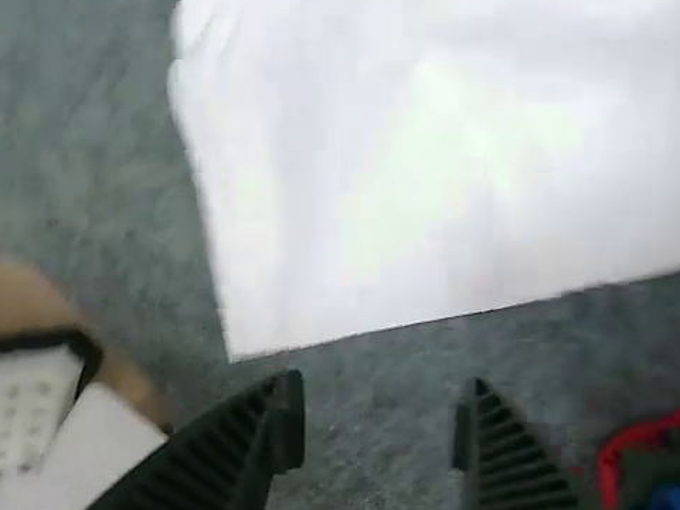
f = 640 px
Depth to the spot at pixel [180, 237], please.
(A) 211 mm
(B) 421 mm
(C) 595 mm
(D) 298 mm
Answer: (A) 211 mm
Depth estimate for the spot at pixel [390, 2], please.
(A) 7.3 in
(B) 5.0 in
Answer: (A) 7.3 in
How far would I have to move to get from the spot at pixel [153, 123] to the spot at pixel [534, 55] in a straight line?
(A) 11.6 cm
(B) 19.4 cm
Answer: (A) 11.6 cm
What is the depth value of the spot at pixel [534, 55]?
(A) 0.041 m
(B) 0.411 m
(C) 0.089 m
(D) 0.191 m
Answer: (D) 0.191 m
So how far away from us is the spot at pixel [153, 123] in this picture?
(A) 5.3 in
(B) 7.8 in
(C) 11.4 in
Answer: (B) 7.8 in
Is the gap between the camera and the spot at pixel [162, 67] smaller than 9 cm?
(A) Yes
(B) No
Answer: (B) No
